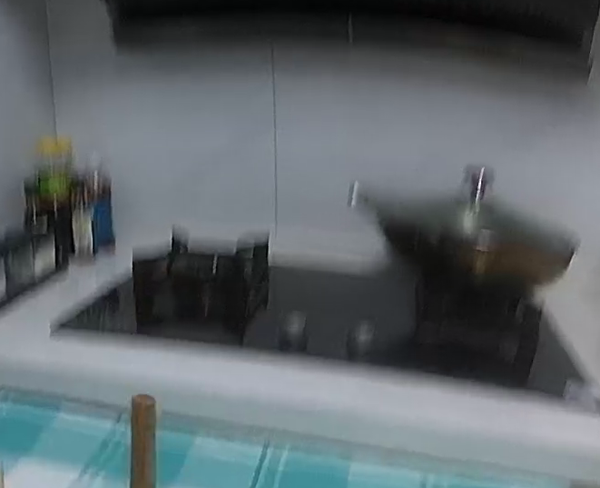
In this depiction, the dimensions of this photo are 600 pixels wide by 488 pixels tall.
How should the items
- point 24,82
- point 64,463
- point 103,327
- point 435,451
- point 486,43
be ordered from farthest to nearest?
point 24,82 > point 486,43 > point 103,327 > point 435,451 > point 64,463

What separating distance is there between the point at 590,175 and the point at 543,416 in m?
0.62

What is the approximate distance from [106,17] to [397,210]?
2.405ft

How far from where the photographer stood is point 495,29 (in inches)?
35.43

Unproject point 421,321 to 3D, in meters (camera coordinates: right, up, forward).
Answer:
(0.178, -0.102, 0.797)

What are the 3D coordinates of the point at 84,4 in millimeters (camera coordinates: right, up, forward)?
(-406, 544, 1071)

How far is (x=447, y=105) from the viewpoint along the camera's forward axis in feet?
3.39

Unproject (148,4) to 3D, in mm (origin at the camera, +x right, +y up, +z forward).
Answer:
(-237, 453, 941)

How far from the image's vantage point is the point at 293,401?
1.879 ft

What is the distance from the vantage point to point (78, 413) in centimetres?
59.4

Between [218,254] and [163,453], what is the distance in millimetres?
421

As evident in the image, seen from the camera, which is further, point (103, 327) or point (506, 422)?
point (103, 327)

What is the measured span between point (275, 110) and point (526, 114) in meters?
0.49

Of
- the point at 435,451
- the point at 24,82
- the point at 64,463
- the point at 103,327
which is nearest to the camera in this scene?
the point at 64,463

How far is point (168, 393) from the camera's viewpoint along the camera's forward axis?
587 mm

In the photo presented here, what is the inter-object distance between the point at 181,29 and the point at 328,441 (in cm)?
77.3

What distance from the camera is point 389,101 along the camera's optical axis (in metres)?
1.05

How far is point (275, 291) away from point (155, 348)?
10.86 inches

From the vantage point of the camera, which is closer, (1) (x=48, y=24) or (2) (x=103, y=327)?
(2) (x=103, y=327)

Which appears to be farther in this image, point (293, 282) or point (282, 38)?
point (282, 38)

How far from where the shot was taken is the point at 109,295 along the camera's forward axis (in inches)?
33.13

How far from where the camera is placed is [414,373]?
2.151 feet

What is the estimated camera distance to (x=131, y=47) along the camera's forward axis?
1.05 m
